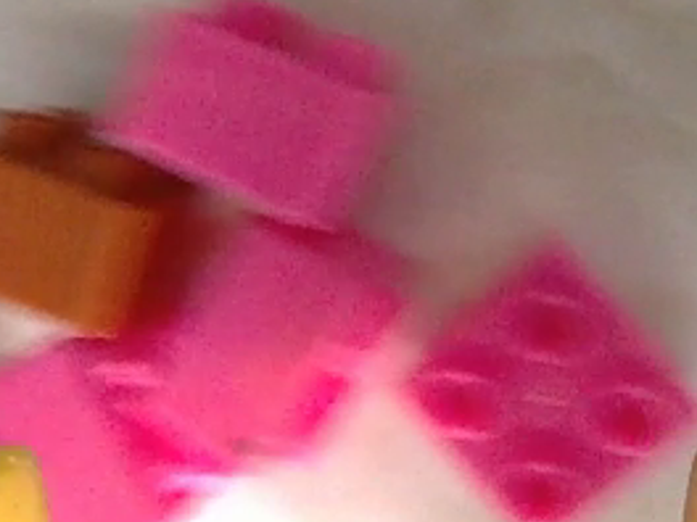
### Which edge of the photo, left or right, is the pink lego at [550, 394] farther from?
left

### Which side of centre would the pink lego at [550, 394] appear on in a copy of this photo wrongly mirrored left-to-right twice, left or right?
right

